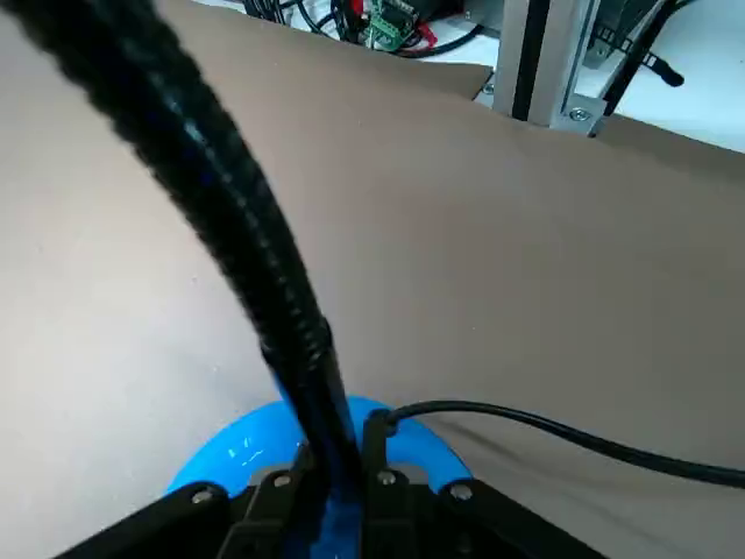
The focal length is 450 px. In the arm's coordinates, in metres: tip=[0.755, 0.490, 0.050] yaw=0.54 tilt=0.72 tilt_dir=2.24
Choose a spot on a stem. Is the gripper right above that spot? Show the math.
Stem: at (211, 210)
Going straight down, the gripper lands at: (349, 439)
Error right in the picture: about 0.004 m
Error up in the picture: about -0.006 m, ignoring height (the point only appears above the landing spot because of the viewpoint)
Picture right, in the arm's axes = (cos(yaw), sin(yaw)) = (cos(0.54), sin(0.54)) = (0.858, 0.514)
Picture up, in the arm's axes = (-sin(yaw), cos(yaw)) = (-0.514, 0.858)
Move = error right * picture right + error up * picture up = 0.004 * (0.858, 0.514) + (-0.006) * (-0.514, 0.858) = (0.007, -0.003) m
Target = tip + move = (0.755, 0.490) + (0.007, -0.003) = (0.762, 0.487) m
Distance to move = sqrt(0.007^2 + (-0.003)^2) = 0.008 m
Lined up (within 0.02 m)? 0.008 < 0.02, so yes
